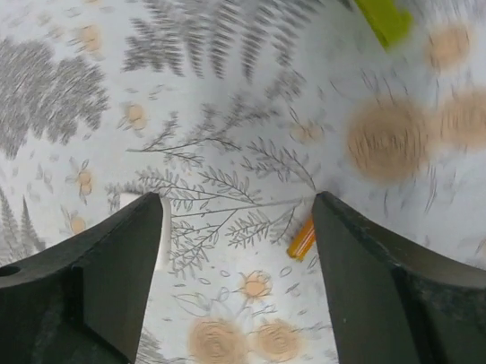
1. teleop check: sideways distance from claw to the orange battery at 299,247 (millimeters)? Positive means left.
-36
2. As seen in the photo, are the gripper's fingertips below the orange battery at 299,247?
no
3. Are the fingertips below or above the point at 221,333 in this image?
above
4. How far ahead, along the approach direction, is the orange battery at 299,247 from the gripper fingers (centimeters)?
1.9
